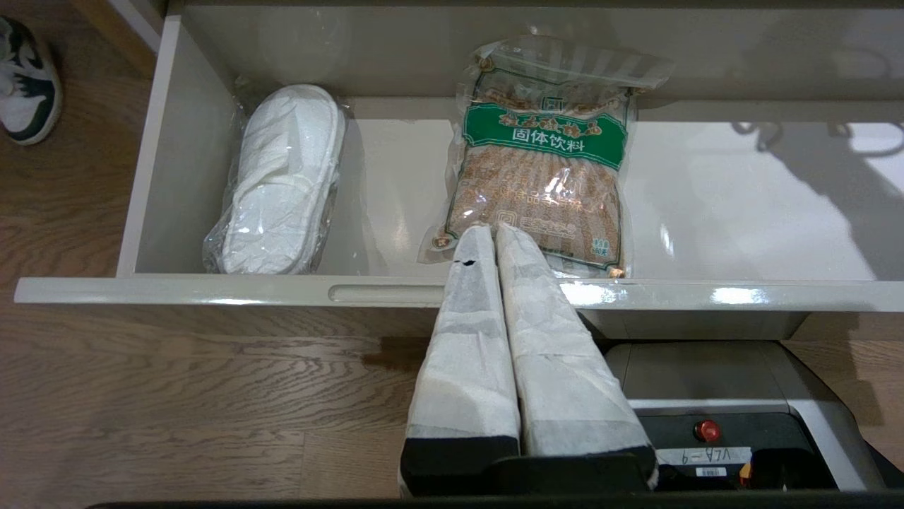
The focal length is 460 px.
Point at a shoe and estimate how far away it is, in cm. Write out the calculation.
Pixel: (25, 85)
Opposite edges: (31, 30), (31, 144)
Apparent size = 144 - 30 = 114 px
True size ≈ 26.8 cm
Depth = focal length × true size / apparent size = 460 × 26.8 / 114 = 108.1 cm
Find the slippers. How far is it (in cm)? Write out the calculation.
Pixel: (285, 179)
Opposite edges: (238, 173), (329, 190)
Apparent size = √((329 - 238)² + (190 - 173)²) = 93 px
True size ≈ 10.0 cm
Depth = focal length × true size / apparent size = 460 × 10.0 / 93 = 49.5 cm
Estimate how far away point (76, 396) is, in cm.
88.0
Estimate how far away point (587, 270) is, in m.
0.512
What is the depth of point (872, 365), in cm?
88.5
